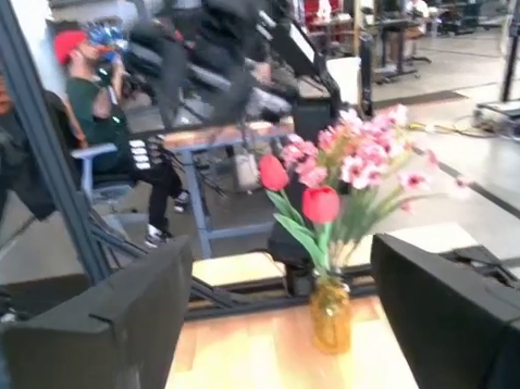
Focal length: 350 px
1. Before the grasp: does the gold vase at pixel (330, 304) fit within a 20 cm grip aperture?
Yes.
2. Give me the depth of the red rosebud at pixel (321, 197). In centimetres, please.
42.5 cm.
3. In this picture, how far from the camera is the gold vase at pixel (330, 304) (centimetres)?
54.8 cm.
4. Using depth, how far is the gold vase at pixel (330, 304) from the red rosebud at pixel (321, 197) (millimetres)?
213 mm.
